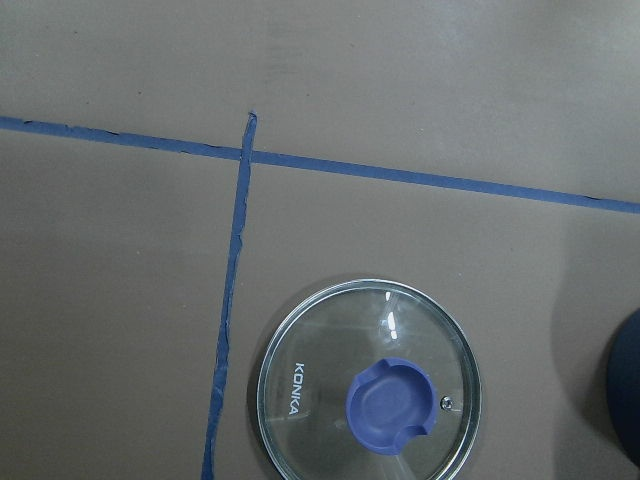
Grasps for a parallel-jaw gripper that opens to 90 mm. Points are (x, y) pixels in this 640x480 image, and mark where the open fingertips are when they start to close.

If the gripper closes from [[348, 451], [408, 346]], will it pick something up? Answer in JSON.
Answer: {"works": true}

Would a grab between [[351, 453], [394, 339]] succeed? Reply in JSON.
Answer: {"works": true}

